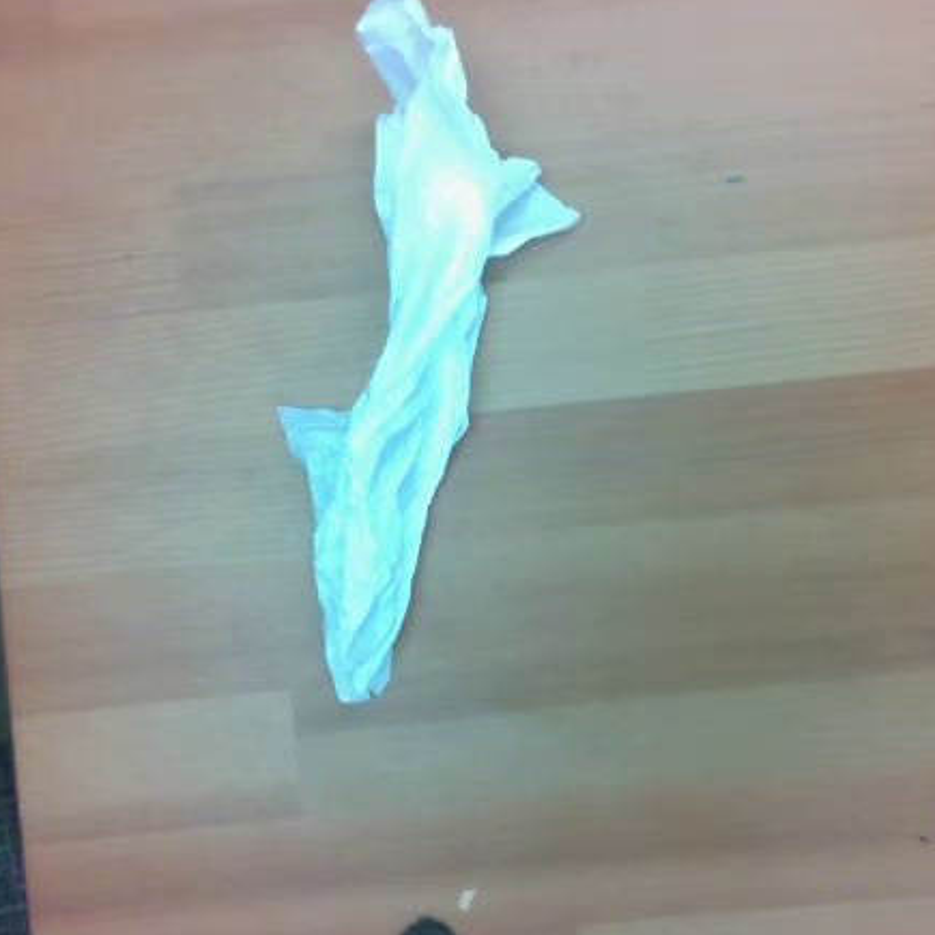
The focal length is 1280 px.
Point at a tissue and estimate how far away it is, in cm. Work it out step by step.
Location: (456, 203)
Endpoints: (350, 702), (469, 110)
Span in the image = sqrt((469 - 350)**2 + (702 - 110)**2) = 604 px
Real span ~ 18.8 cm
Distance from the camera = focal length * real span / span in the image = 1280 * 18.8 / 604 = 39.8 cm
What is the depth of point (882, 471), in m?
0.41
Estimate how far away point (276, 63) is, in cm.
41.1
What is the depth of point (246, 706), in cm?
40.7
